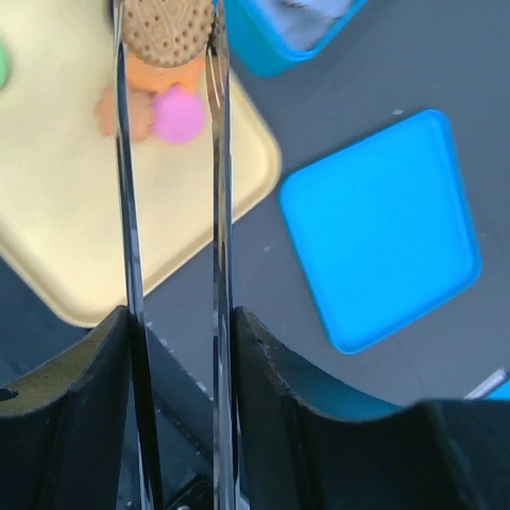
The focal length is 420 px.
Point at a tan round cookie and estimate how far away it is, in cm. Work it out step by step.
Pixel: (167, 32)
Edges: (122, 34), (208, 34)
Size in pixels = 208 - 122 = 86 px
True size ≈ 2.9 cm
Depth = focal length × true size / size in pixels = 420 × 2.9 / 86 = 14.2 cm
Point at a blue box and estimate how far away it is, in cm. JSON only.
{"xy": [256, 41], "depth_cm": 30.1}
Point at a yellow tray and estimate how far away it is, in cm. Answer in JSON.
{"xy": [20, 159], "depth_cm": 30.5}
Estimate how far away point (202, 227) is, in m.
0.350
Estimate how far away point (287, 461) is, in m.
0.065
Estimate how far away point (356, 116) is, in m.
0.375
